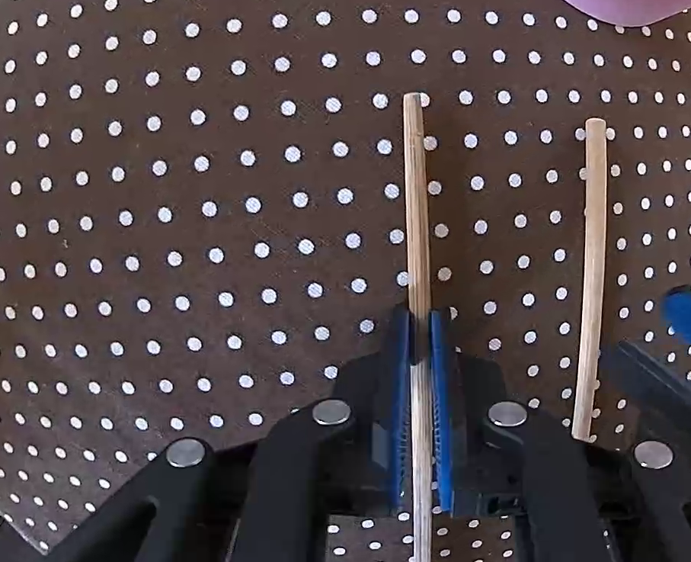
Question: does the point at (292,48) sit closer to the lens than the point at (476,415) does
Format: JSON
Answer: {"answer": false}

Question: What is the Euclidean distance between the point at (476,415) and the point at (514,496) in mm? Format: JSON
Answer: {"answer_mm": 22}

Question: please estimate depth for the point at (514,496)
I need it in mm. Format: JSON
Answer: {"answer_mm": 70}

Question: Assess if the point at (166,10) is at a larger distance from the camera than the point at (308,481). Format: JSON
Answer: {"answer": true}

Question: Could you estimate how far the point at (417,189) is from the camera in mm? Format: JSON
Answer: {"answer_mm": 133}

